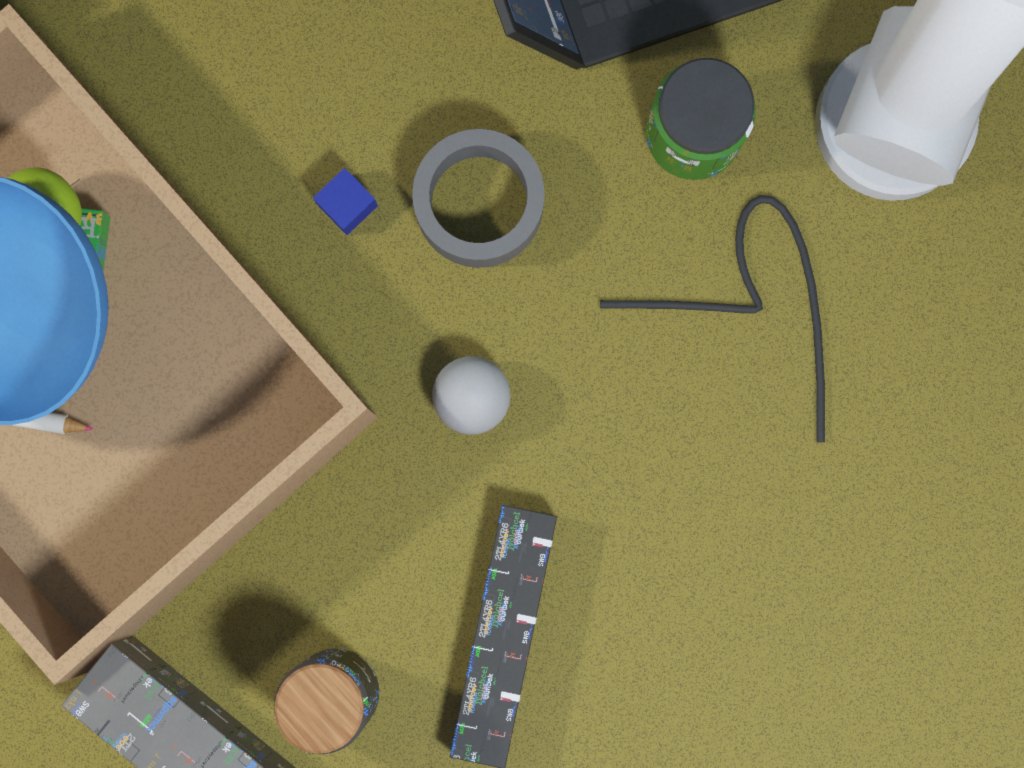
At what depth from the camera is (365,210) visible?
153.0 centimetres

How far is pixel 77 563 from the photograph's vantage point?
1.53 meters

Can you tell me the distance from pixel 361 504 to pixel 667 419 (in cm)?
25.0

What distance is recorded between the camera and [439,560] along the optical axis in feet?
5.04

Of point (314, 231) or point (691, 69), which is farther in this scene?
point (314, 231)

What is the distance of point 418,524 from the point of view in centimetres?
153.9

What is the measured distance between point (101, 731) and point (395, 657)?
0.23m

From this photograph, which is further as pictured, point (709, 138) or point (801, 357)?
point (801, 357)

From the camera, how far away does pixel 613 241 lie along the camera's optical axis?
5.102 feet

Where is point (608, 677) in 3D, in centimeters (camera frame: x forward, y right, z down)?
(153.1, 7.5, 22.9)

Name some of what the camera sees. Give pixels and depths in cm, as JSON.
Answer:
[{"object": "jar", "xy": [326, 701], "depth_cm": 138.9}]

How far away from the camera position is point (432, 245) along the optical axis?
5.052 ft

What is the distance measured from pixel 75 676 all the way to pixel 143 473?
0.17 meters

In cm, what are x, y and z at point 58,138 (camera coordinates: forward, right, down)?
(155.8, -36.0, -19.5)

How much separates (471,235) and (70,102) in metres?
0.34

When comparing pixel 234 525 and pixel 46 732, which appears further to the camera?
pixel 46 732

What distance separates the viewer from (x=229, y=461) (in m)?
1.54

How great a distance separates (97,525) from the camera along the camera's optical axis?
153.6 centimetres
